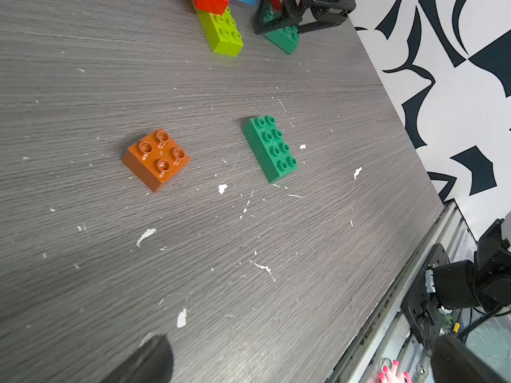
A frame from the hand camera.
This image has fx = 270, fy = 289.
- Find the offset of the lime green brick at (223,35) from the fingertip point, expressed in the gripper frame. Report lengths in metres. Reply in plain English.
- To get to the lime green brick at (223,35): 0.080 m left, 0.102 m up and 0.275 m forward.
